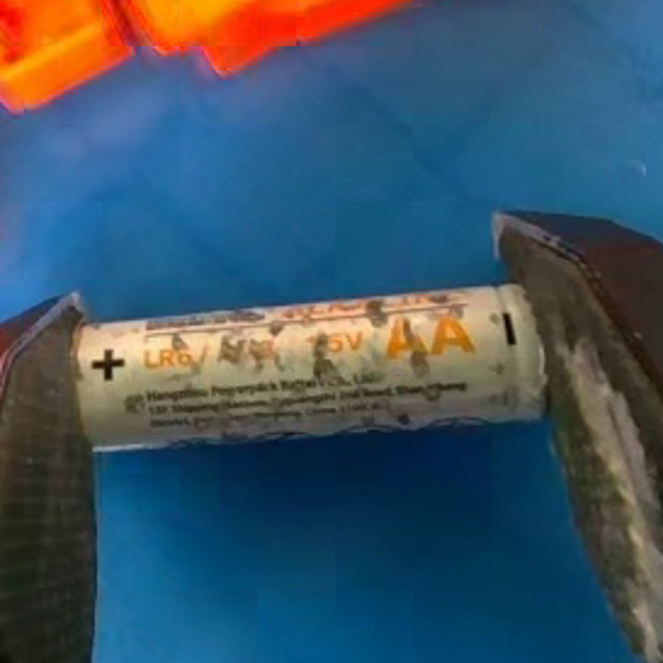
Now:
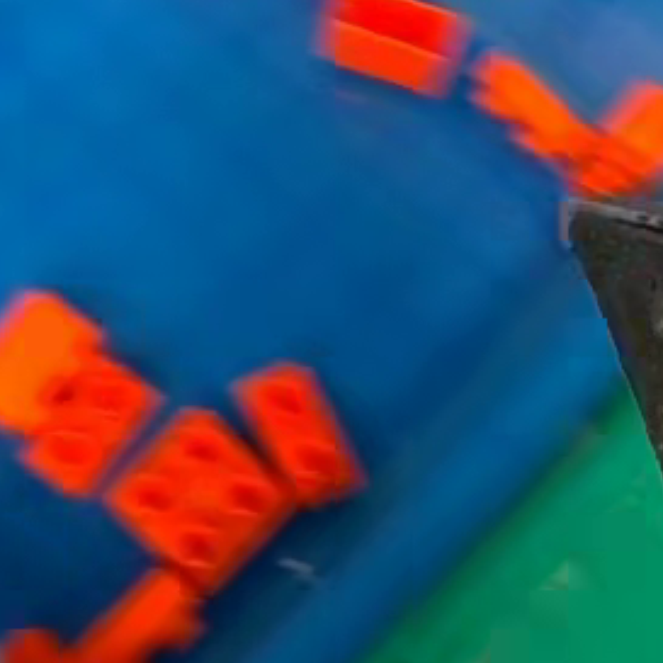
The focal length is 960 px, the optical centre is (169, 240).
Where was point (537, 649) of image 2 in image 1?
out of view
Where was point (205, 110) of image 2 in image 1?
out of view
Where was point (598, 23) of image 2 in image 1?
out of view
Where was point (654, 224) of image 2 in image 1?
on the gripper
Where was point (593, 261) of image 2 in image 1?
on the gripper
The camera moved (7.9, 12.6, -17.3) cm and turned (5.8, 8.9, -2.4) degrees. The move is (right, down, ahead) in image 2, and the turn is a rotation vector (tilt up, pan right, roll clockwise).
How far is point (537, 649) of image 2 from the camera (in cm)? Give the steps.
Match in image 1: out of view, so can't triangulate
Depth ≈ 19.8 cm
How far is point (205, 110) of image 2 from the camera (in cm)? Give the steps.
Match in image 1: out of view, so can't triangulate
Depth ≈ 26.5 cm
